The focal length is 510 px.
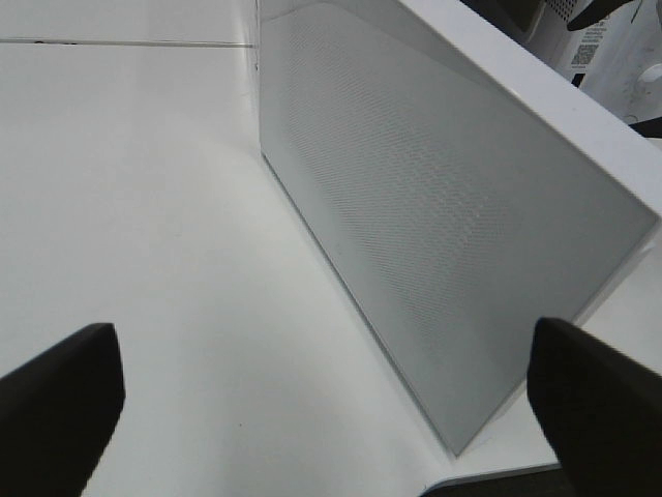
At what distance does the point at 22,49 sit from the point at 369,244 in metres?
0.536

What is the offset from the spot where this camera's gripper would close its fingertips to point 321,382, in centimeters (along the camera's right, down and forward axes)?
(-0.6, 8.2, 25.2)

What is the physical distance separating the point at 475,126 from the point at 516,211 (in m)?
0.042

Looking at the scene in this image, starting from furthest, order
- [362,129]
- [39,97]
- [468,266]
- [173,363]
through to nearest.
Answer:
1. [39,97]
2. [173,363]
3. [362,129]
4. [468,266]

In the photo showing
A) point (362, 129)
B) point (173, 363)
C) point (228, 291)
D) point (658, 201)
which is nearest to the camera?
point (658, 201)

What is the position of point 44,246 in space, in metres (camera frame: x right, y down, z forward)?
(-0.240, 0.018, 0.436)

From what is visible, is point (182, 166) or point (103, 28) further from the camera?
point (103, 28)

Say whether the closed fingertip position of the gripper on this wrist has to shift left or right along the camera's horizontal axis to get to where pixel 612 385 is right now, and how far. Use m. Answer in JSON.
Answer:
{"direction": "right", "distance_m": 0.050}

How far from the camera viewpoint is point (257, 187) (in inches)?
19.73

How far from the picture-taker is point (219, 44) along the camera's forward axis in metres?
0.671

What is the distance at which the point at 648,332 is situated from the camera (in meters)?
0.423

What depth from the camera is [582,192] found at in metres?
0.186

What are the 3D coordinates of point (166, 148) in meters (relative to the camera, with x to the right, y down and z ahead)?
(-0.168, -0.080, 0.529)

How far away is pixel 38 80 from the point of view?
0.590 meters

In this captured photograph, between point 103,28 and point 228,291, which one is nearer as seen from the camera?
point 228,291

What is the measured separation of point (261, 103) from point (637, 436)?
0.436 meters

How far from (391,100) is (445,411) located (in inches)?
7.87

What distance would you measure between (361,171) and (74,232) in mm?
269

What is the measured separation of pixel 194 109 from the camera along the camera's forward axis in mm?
576

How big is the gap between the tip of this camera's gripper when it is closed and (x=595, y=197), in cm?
12.0

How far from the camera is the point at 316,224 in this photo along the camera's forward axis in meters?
0.451

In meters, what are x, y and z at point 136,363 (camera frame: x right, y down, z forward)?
(-0.140, 0.100, 0.372)

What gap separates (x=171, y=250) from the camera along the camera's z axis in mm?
443

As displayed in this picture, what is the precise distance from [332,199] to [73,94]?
36.2 cm

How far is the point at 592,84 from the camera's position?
0.497 metres

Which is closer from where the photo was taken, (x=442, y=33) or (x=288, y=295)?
(x=442, y=33)

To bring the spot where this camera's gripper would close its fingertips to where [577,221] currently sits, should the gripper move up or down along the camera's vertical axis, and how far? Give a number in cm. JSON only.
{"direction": "up", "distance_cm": 3.4}
